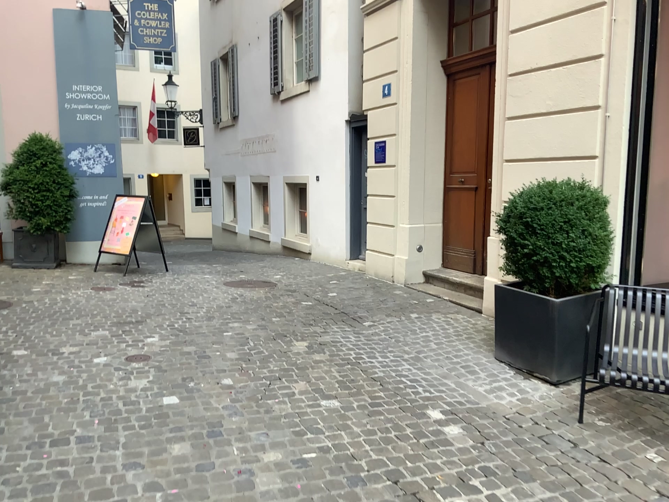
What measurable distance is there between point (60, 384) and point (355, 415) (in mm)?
1770

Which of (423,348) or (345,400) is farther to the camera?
(423,348)

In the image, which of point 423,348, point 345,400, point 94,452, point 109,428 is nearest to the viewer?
point 94,452

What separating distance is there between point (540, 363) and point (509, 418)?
0.81 meters

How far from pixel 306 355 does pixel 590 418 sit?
1940 mm

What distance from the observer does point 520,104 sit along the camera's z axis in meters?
4.89

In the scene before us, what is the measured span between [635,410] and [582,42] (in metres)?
2.74

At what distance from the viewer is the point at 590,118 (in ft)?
14.1

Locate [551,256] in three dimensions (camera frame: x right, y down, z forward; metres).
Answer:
(1.53, 0.03, 3.84)

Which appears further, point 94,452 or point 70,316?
point 70,316

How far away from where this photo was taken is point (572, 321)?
381 cm

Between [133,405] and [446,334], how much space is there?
2767 millimetres

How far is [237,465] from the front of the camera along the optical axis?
259 centimetres

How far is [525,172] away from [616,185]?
872 mm

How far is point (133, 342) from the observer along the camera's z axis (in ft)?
13.7

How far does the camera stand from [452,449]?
9.53 feet

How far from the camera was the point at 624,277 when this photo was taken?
4.30 m

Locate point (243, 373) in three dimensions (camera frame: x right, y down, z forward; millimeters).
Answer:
(-574, 819, 3721)

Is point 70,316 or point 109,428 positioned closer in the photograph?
point 109,428

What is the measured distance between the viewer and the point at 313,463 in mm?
2660

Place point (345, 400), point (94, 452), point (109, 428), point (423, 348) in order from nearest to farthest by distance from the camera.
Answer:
1. point (94, 452)
2. point (109, 428)
3. point (345, 400)
4. point (423, 348)

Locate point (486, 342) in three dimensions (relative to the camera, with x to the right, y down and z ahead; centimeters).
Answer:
(133, 77, 472)

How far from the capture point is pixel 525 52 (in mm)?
4828
